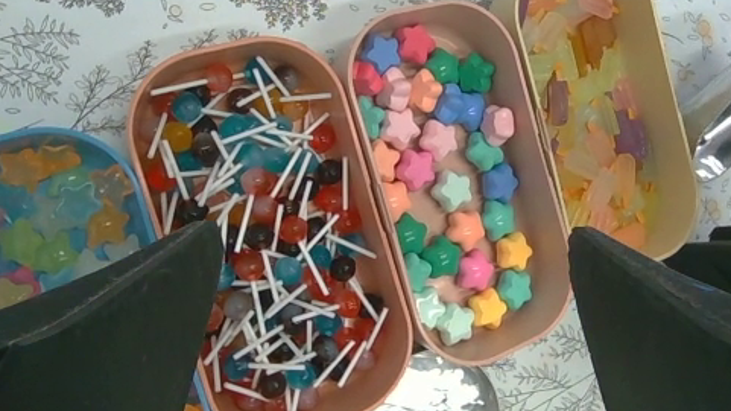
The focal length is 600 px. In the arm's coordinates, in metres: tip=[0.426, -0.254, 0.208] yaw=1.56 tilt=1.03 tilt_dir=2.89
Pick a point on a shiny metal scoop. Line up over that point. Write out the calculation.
Shiny metal scoop: pixel (725, 114)
Spot straight below the gripper: (276, 232)
Gap right in the image ≈ 0.277 m
Gap up in the image ≈ 0.075 m
Image right, in the arm's axes = (cos(yaw), sin(yaw)) = (cos(1.56), sin(1.56)) = (0.011, 1.000)
Image up, in the arm's axes = (-sin(yaw), cos(yaw)) = (-1.000, 0.011)
Move = gap right × image right + gap up × image up = 0.277 × (0.011, 1.000) + 0.075 × (-1.000, 0.011) = (-0.072, 0.278) m
Target = tip + move = (0.426, -0.254) + (-0.072, 0.278) = (0.354, 0.024) m
Length of the move = √((-0.072)² + 0.278²) = 0.287 m
Lined up to begin with (within 0.02 m)? 0.287 ≥ 0.02, so no
